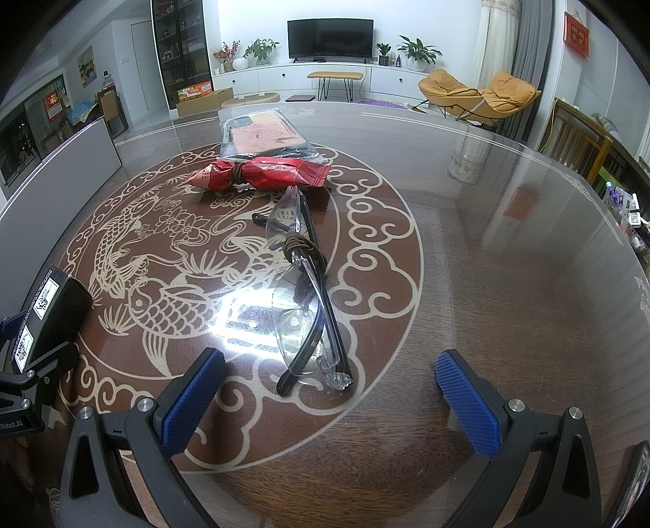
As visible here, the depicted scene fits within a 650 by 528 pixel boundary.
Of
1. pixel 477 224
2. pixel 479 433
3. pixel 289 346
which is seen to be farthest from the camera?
pixel 477 224

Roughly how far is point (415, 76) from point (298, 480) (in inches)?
130.45

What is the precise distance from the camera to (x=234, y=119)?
1.045 ft

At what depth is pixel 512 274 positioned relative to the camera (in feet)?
0.502

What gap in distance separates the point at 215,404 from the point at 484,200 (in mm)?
272

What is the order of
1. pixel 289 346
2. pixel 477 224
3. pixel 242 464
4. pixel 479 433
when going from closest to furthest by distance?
pixel 479 433 < pixel 242 464 < pixel 289 346 < pixel 477 224

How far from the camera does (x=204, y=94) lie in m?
2.272

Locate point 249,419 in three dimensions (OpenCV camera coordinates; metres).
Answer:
(-0.038, 0.065, 0.099)

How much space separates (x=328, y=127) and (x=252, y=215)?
0.679ft

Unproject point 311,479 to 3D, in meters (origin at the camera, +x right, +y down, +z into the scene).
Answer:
(-0.009, 0.087, 0.083)

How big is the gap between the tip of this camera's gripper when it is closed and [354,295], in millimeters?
32

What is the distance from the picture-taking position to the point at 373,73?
2.169 meters

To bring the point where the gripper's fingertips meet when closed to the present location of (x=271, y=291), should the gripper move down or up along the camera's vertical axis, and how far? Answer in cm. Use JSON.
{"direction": "up", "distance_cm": 2.9}

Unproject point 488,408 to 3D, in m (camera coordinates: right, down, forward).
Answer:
(0.053, 0.044, 0.065)

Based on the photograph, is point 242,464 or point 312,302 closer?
point 242,464

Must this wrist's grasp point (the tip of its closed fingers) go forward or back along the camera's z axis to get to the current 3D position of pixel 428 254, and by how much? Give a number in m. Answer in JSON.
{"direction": "forward", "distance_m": 0.032}

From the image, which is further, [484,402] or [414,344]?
[414,344]

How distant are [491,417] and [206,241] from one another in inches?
7.61

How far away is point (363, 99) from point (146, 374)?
10.581 feet

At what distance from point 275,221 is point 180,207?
11.0cm

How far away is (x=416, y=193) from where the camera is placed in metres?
0.207

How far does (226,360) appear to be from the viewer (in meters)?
0.116

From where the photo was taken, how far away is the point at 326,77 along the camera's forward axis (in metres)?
2.083

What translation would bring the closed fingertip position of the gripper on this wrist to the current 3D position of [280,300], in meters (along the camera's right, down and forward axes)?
(-0.030, -0.024, 0.010)

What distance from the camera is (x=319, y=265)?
0.141 meters

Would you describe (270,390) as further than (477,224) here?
No

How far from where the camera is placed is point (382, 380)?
0.367ft
